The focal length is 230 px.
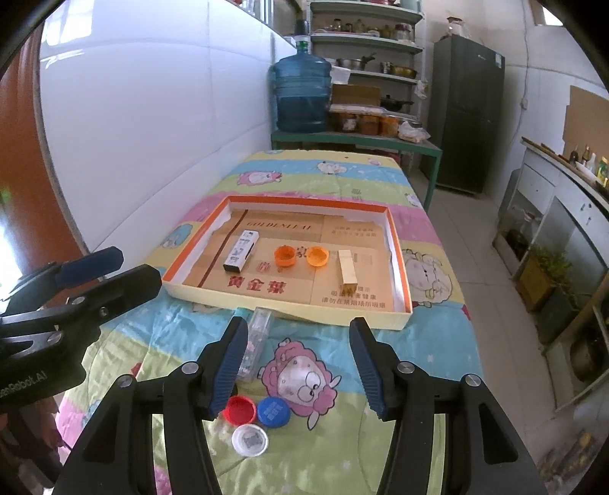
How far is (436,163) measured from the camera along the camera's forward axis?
2.980 ft

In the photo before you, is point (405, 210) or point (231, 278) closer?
point (231, 278)

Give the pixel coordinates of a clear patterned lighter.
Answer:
(256, 343)

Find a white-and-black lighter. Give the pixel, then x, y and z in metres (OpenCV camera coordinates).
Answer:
(241,251), at (-0.084, -0.013, 0.326)

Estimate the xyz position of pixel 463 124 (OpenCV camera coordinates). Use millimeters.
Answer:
(1366, -1141, 1354)

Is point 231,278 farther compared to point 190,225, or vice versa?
point 190,225

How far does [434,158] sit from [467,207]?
1017mm

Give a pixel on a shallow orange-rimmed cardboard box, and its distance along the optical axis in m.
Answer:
[368,254], 0.334 m

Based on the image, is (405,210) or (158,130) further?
(405,210)

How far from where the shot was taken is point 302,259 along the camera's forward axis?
328 mm

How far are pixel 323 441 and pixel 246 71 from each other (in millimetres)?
941

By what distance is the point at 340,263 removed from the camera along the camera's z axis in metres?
0.300

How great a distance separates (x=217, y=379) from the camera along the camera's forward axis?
2.94 inches

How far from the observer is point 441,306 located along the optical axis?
0.263 metres

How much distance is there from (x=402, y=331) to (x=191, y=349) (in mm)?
238

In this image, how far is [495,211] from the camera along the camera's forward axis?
1.553 meters

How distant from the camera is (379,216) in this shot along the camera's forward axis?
39.2 centimetres

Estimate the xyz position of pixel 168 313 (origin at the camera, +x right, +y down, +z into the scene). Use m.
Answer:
(-0.166, 0.066, 0.258)

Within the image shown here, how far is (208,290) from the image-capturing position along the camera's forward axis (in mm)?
248

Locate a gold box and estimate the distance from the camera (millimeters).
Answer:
(348, 270), 288 millimeters

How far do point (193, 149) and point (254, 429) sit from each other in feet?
1.732
